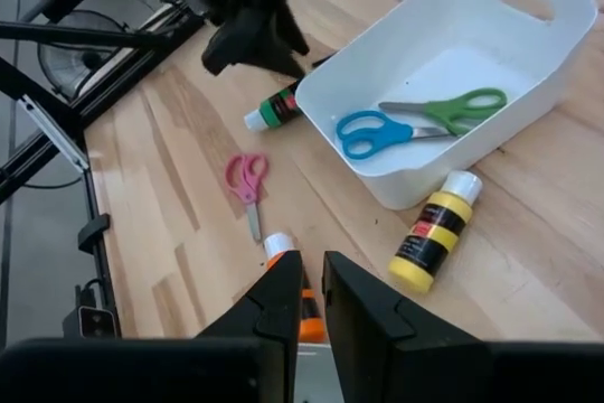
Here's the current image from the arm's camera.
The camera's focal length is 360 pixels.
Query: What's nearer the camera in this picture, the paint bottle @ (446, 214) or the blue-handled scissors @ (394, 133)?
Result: The paint bottle.
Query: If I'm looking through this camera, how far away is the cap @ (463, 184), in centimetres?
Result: Approximately 28 centimetres.
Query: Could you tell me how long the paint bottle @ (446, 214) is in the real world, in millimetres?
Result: Approximately 101 millimetres.
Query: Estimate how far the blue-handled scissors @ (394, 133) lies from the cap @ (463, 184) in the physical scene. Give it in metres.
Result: Approximately 0.09 metres.
